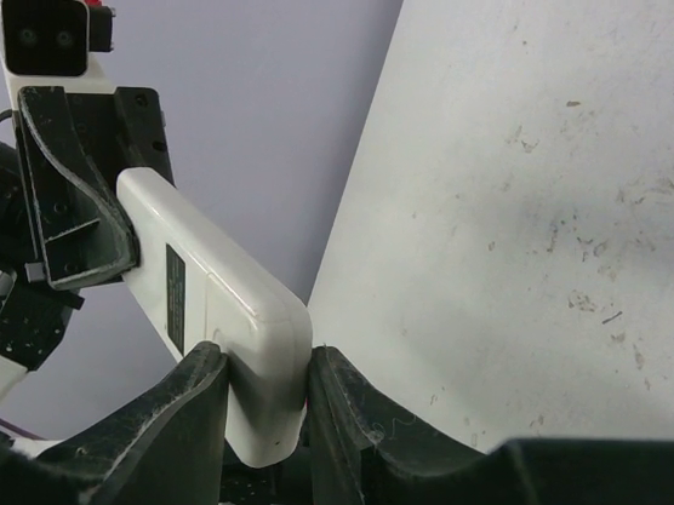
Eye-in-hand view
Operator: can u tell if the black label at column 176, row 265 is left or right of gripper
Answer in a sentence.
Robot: Relative to the gripper, the black label at column 176, row 265 is on the left.
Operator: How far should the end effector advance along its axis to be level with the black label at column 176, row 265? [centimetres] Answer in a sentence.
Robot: Projected onto the approach axis, the distance from the fingertips to the black label at column 176, row 265 comes to 4 cm.
